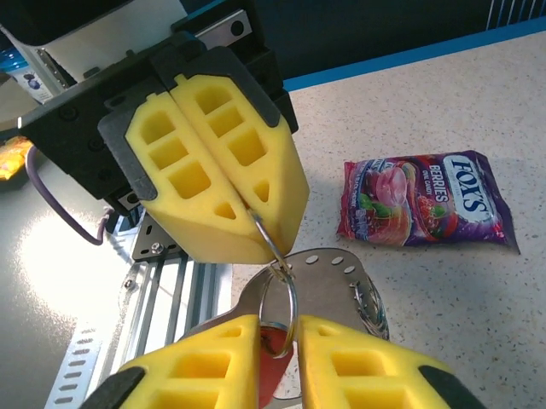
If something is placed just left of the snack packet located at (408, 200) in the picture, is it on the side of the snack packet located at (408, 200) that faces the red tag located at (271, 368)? yes
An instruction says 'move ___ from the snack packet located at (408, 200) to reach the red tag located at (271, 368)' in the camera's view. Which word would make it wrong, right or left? right
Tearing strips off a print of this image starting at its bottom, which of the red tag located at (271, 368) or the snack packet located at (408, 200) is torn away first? the red tag
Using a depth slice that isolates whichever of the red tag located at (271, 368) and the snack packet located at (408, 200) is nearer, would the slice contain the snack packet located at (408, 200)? no
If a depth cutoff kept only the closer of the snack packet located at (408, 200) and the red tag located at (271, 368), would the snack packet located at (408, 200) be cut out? yes
